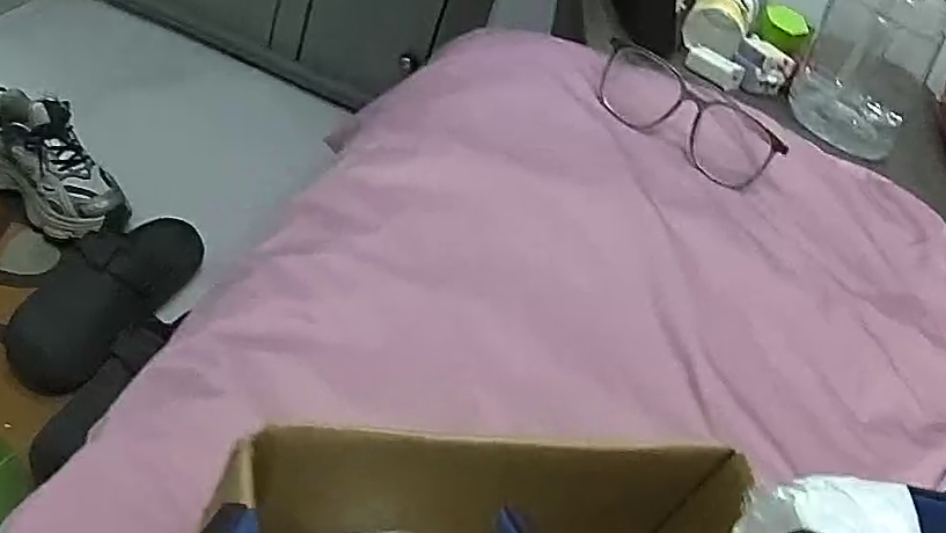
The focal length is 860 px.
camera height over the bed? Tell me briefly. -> It's 11.0in up.
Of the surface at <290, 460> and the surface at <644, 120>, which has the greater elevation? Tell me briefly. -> It's the surface at <290, 460>.
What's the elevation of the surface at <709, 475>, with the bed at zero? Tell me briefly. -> Its height is 3.3in.
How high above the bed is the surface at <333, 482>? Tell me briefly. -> It's 3.0in up.
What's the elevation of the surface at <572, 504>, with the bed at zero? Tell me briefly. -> Its height is 2.6in.
